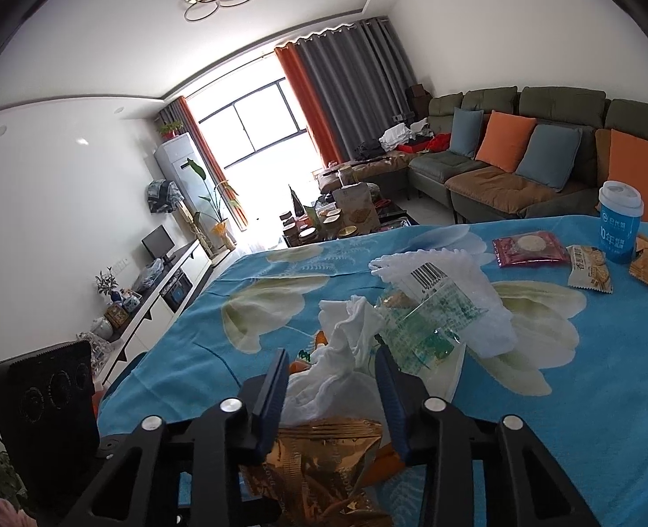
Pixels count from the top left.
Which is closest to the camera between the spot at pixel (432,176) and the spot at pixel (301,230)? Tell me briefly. That would be the spot at pixel (301,230).
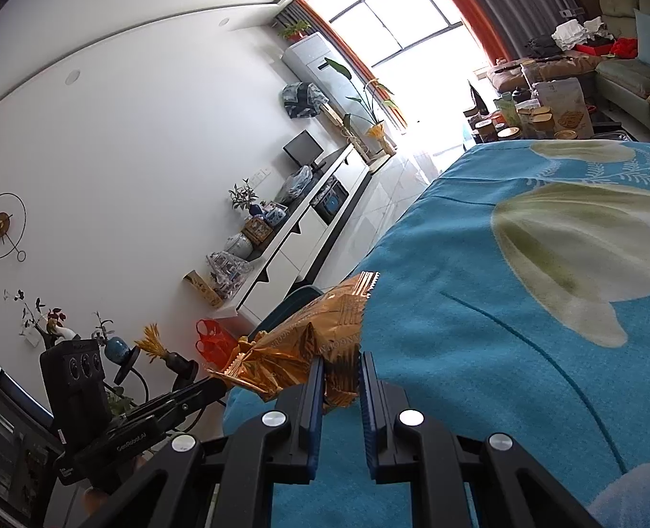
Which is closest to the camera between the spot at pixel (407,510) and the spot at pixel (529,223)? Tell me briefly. That would be the spot at pixel (407,510).
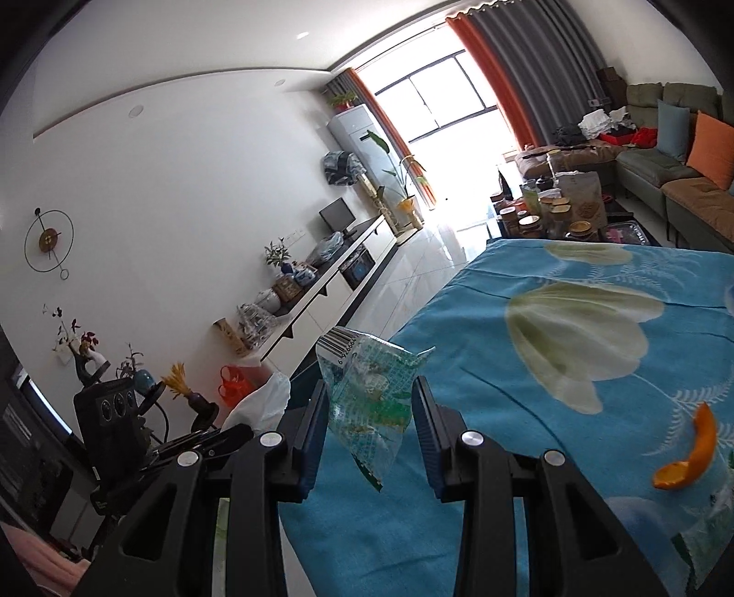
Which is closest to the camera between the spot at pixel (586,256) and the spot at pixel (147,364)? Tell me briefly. That would be the spot at pixel (586,256).
